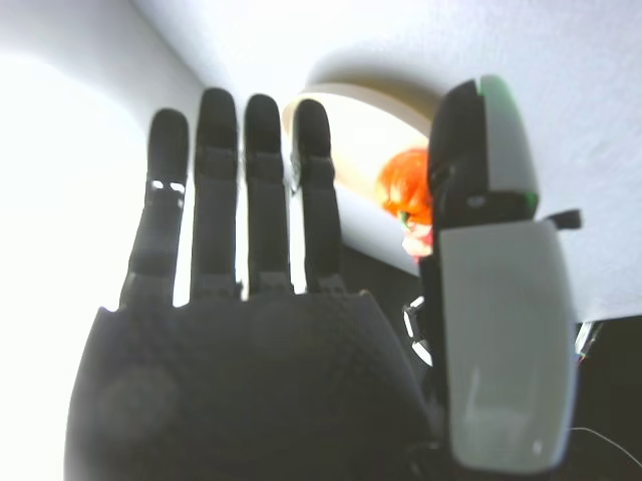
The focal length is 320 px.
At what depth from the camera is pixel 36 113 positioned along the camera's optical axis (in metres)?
0.255

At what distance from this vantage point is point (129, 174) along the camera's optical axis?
0.340 m

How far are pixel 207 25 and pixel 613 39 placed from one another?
27.4cm

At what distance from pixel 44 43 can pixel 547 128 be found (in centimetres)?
38.0

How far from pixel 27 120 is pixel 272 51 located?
0.701 feet

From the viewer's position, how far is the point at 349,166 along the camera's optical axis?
0.348 m

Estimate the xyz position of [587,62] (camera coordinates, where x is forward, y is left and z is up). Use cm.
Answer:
(14.1, -12.5, 9.2)

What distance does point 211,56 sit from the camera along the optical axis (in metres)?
0.296

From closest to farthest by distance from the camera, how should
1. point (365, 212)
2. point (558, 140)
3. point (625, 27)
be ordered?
1. point (625, 27)
2. point (558, 140)
3. point (365, 212)

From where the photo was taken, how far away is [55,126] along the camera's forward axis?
0.270m

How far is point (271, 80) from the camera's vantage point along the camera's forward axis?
11.26 inches

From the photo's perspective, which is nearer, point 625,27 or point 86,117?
point 625,27

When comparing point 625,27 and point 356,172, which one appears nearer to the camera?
point 625,27

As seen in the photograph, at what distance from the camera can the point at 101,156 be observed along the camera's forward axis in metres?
0.311

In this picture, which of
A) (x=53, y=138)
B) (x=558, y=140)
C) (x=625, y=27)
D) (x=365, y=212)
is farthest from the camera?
(x=365, y=212)

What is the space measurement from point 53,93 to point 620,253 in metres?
0.512

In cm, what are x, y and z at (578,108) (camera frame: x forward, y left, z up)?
(16.5, -13.9, 8.1)

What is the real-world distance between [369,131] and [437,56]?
0.323ft

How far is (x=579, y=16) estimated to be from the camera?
4.95 inches

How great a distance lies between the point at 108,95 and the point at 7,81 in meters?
0.078

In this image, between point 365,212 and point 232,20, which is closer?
point 232,20

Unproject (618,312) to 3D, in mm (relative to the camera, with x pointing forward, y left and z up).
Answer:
(379, -370, -67)

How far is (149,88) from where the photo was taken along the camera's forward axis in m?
0.323
